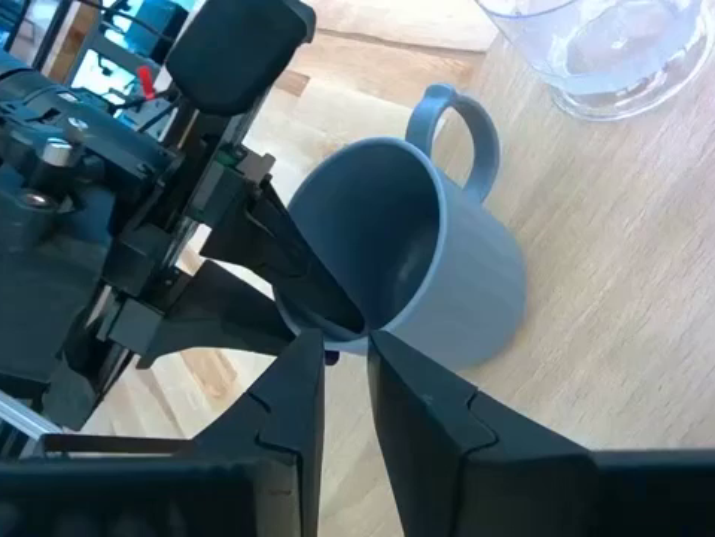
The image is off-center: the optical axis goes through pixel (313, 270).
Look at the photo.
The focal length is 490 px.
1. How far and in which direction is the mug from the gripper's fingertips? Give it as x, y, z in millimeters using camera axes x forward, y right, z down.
(136, 45, -25)
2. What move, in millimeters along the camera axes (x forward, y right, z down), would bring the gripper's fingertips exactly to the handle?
(86, 42, -86)
